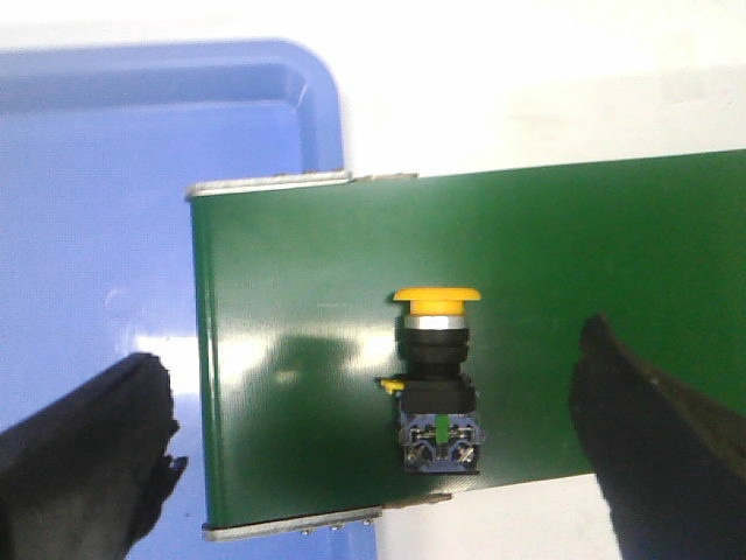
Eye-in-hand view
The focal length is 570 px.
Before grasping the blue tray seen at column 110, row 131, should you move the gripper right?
no

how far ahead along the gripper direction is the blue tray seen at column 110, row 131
about 227 millimeters

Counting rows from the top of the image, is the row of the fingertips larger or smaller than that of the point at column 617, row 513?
smaller

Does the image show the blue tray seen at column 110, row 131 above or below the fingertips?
above

